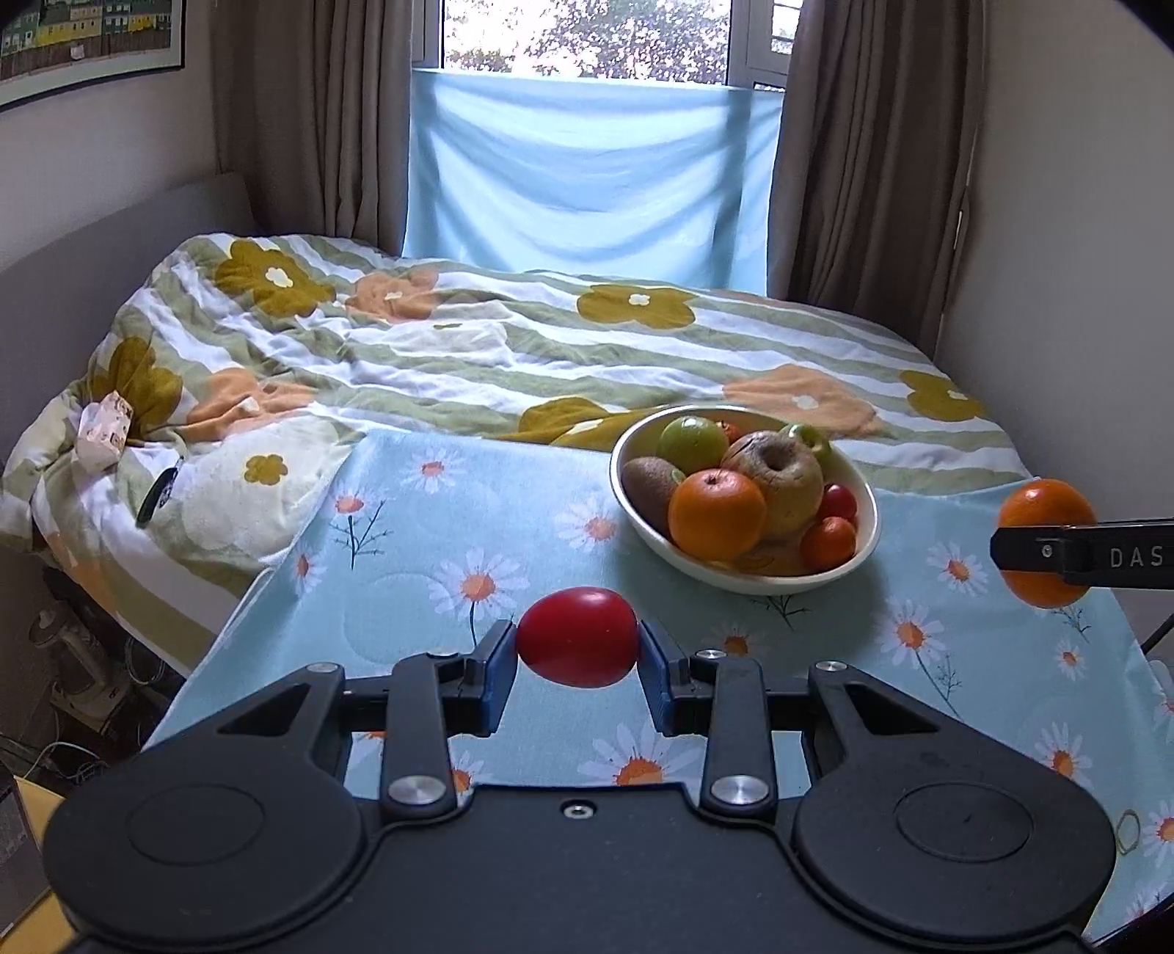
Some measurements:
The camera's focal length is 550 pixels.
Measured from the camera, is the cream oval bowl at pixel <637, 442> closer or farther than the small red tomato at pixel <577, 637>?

Farther

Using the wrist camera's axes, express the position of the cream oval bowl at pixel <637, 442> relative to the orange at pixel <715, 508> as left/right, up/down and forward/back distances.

Left: 3.0 cm, then up: 4.9 cm, then forward: 11.3 cm

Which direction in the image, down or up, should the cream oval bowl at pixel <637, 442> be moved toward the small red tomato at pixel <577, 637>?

Down

